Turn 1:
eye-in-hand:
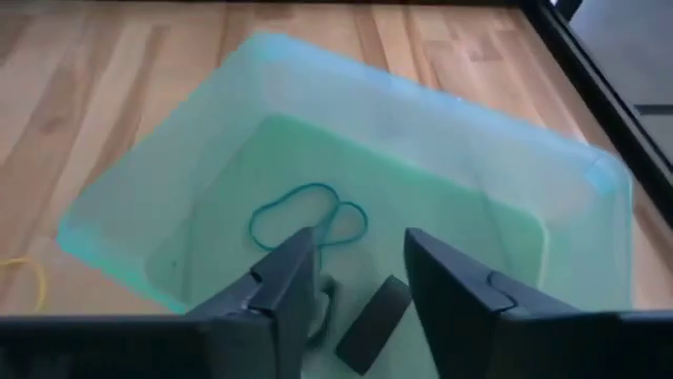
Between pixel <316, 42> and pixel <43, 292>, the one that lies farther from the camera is pixel <316, 42>.
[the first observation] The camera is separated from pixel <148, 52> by 32.7 cm.
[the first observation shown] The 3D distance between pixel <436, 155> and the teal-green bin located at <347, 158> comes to 6.8 cm.
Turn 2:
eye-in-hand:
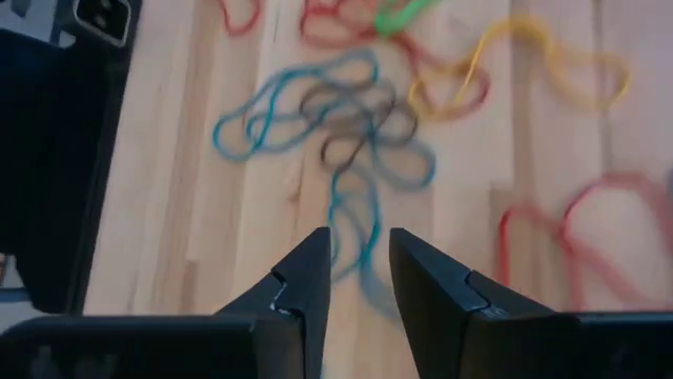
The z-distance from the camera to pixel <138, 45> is 31.5 cm.
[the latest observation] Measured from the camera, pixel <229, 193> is 25.1 cm away.
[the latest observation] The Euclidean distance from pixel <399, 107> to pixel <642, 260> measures 15.1 cm.
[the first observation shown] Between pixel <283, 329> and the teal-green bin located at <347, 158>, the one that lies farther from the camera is the teal-green bin located at <347, 158>.
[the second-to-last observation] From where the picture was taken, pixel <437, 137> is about 24.9 cm away.
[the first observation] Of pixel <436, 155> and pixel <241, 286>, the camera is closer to pixel <241, 286>.
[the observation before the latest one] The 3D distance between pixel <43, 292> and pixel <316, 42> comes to 30.2 cm.
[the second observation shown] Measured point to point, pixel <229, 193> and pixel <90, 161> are 16.5 cm apart.
